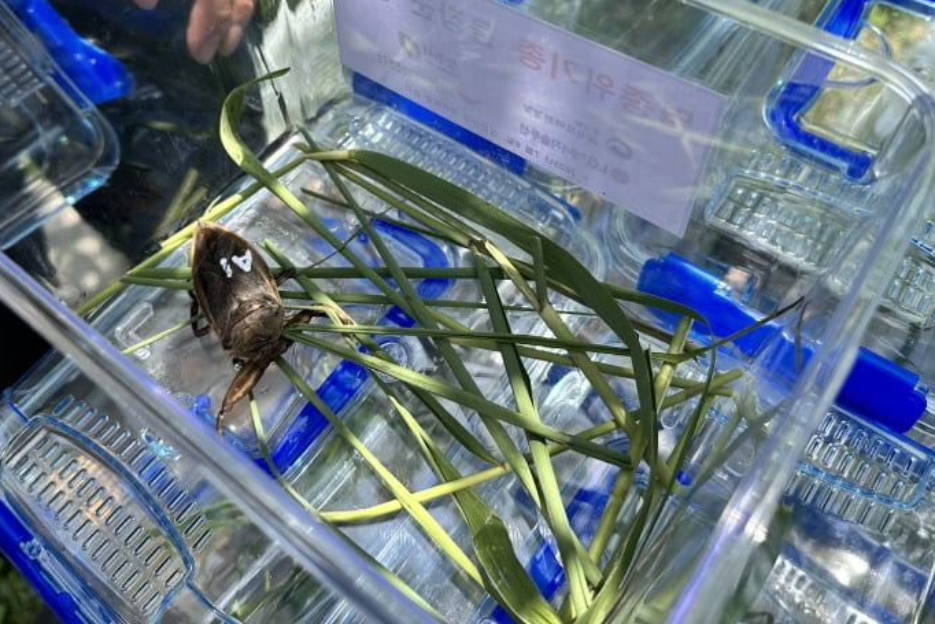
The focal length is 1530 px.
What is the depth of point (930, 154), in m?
0.47
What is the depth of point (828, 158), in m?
0.55
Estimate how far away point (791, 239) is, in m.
0.54
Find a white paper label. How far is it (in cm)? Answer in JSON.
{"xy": [525, 82], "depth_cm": 53.9}
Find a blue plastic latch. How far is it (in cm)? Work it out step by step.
Position in the image: (730, 317)
Edge pixels: (642, 268), (921, 413)
Apparent size = √((921 - 642)² + (413 - 268)²) = 314 px
Physical size ≈ 10.9 cm
Depth = focal length × physical size / apparent size = 1530 × 10.9 / 314 = 53.1 cm
